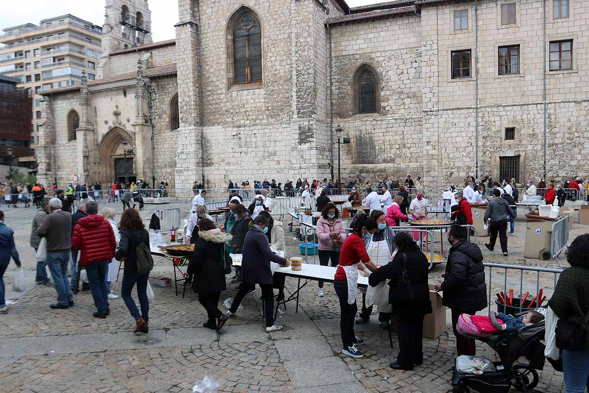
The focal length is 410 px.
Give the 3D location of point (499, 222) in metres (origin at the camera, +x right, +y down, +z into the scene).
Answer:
(5.11, 0.66, 10.20)

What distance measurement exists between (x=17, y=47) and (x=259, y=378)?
82.7 metres

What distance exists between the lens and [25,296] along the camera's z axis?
7.56m

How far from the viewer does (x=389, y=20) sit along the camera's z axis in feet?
77.4

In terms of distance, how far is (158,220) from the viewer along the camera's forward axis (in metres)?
9.35

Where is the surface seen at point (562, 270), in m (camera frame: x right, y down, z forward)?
(2.49, 0.69, 3.79)

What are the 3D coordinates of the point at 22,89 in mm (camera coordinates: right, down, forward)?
(-34600, -13572, 51938)

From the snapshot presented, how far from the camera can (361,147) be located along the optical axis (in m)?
24.8

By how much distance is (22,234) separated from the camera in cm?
1495

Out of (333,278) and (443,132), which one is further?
(443,132)

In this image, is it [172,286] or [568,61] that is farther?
[568,61]

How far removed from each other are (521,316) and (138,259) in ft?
15.6

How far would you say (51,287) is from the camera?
8125 mm

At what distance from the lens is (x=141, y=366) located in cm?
483

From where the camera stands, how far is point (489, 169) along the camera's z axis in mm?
21844

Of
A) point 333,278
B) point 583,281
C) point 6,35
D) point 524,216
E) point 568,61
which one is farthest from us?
point 6,35

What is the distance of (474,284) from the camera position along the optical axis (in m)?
4.35

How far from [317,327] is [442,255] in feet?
16.1

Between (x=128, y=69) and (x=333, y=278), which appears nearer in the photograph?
(x=333, y=278)

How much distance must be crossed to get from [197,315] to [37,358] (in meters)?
2.18

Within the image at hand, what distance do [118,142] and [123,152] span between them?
0.85 m

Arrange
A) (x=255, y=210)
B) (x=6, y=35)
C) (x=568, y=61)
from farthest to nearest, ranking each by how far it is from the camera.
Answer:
(x=6, y=35) → (x=568, y=61) → (x=255, y=210)

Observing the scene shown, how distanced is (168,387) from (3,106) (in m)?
58.0
